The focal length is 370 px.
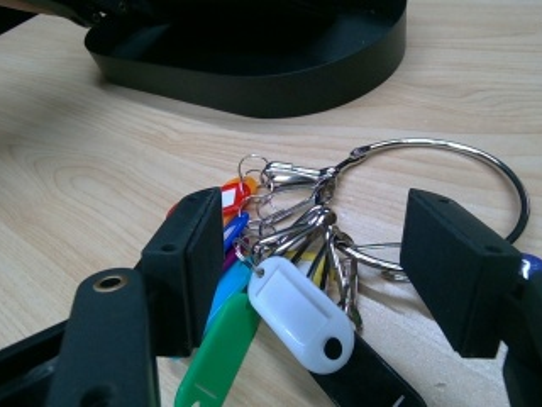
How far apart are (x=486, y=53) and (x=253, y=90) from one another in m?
0.151

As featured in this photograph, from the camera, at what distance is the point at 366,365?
0.115 meters

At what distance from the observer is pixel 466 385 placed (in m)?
0.114

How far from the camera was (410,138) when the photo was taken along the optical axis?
0.635 feet

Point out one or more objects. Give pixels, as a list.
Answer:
- large steel ring (468, 151)

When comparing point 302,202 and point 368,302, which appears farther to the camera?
point 302,202

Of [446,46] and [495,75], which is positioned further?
[446,46]

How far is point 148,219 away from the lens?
7.92 inches

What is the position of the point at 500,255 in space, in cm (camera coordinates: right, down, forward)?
(4.4, 1.0, 6.8)

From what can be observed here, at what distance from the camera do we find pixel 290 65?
274mm

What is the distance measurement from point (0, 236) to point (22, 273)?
1.68 inches

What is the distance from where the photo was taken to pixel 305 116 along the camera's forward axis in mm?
229

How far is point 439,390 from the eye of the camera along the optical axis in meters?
0.115

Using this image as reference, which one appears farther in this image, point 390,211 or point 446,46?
point 446,46

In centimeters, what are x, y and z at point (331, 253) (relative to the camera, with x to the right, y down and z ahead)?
(2.3, 1.9, 14.2)

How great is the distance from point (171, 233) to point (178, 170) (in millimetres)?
150

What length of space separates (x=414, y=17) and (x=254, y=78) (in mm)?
155

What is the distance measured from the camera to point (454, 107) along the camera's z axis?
7.92 inches
